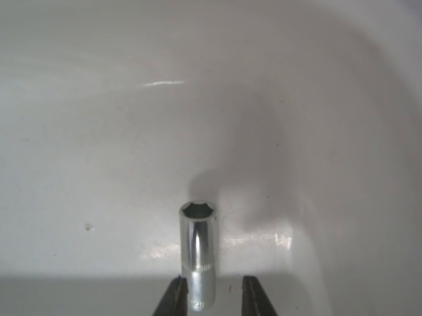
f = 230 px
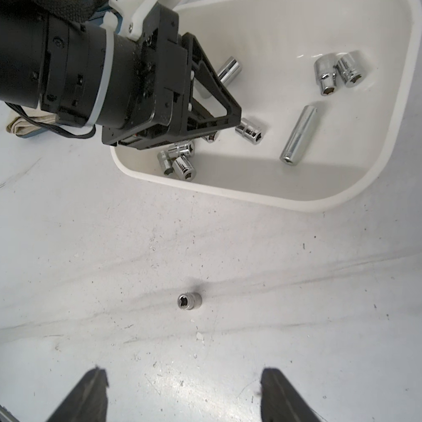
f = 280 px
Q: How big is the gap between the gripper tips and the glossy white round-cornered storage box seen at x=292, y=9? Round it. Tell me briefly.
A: Distance is 27 centimeters.
